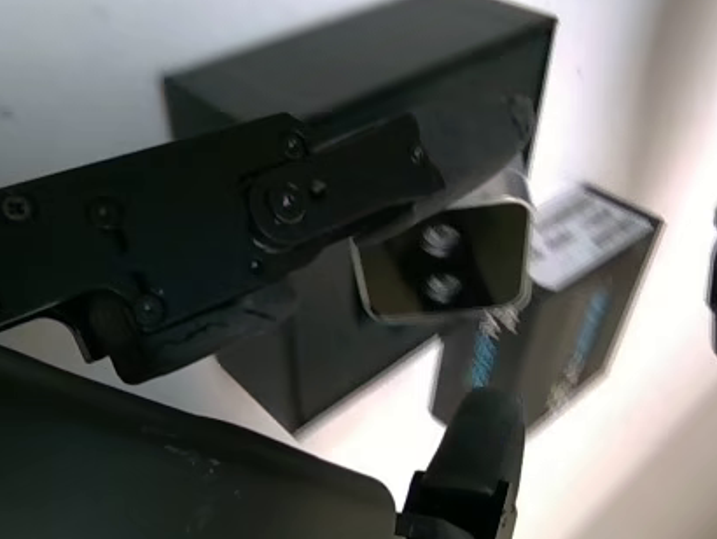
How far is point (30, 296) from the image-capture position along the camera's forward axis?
74 mm

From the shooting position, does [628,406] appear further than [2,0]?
Yes

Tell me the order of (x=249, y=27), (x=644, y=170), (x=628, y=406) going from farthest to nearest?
(x=628, y=406), (x=644, y=170), (x=249, y=27)

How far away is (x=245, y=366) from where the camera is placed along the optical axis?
17.8 cm

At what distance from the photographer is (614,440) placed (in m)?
0.52

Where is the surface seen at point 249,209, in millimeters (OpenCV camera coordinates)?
(-14, -8, 89)

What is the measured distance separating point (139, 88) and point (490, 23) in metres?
0.08

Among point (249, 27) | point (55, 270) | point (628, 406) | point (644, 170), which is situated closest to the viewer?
point (55, 270)

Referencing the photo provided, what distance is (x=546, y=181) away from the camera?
0.920 feet

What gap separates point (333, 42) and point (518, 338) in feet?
0.46

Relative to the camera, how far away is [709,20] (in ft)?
1.04

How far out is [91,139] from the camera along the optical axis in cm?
14.0

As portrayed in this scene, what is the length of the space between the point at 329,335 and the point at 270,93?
0.06m

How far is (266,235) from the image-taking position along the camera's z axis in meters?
0.09

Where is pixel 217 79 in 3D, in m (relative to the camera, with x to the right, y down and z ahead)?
(-0.028, -0.038, 0.140)

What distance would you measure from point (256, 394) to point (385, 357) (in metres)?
0.04

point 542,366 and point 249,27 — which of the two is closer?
point 249,27

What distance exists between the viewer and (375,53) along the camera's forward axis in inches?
5.84

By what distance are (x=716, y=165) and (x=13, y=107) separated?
1.296ft

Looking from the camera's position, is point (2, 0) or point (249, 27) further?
point (249, 27)

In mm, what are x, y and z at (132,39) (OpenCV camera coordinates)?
(-45, -45, 138)

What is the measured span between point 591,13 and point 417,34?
0.395ft

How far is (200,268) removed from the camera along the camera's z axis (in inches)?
3.33
